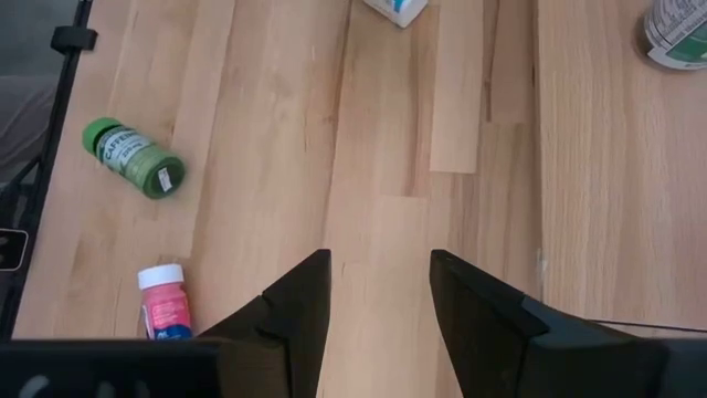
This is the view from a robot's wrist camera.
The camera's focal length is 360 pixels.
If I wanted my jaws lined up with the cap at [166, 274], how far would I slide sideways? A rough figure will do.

182 mm left, roughly.

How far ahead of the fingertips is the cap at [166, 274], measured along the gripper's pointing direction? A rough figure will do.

Approximately 189 mm.

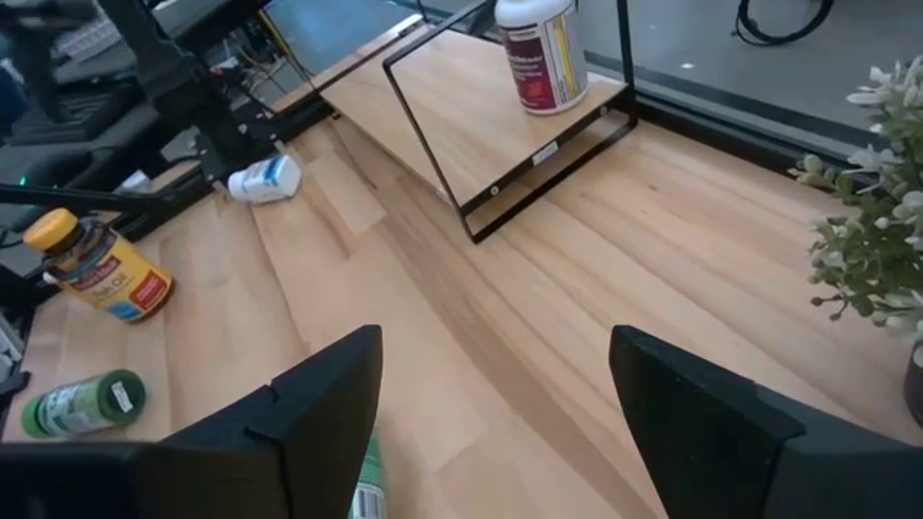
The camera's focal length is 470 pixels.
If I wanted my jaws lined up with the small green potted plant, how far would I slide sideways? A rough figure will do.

137 mm right, roughly.

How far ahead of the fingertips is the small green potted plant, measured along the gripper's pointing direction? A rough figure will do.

Approximately 62 mm.

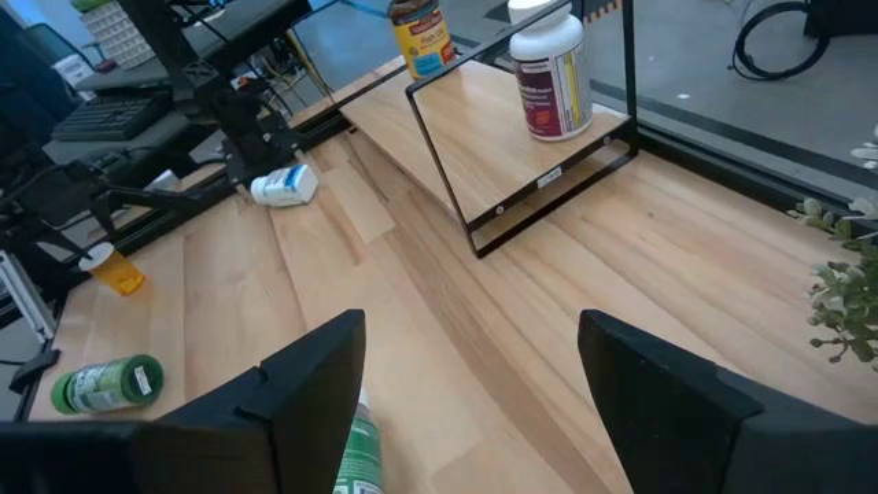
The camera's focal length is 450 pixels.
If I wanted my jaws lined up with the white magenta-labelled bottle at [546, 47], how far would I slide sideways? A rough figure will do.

83 mm right, roughly.

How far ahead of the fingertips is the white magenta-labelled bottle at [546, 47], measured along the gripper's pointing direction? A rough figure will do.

Approximately 317 mm.

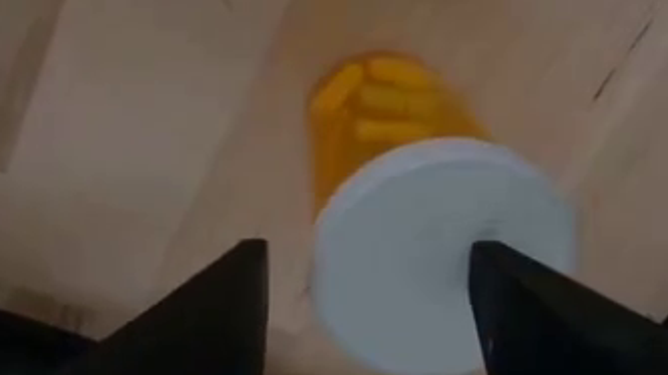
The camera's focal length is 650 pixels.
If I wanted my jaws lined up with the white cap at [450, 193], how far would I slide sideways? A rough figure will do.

10 mm right, roughly.

